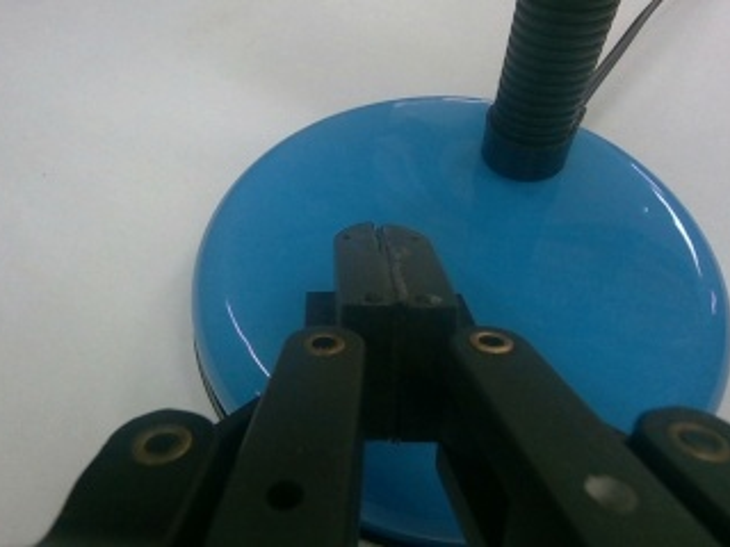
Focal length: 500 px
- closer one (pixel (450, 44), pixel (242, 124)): Pixel (242, 124).
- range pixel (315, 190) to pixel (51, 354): 0.089 meters.
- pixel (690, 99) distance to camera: 0.206 meters.
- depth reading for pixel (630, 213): 0.136 meters.
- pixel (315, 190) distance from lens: 0.141 meters.
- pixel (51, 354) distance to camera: 0.137 meters.
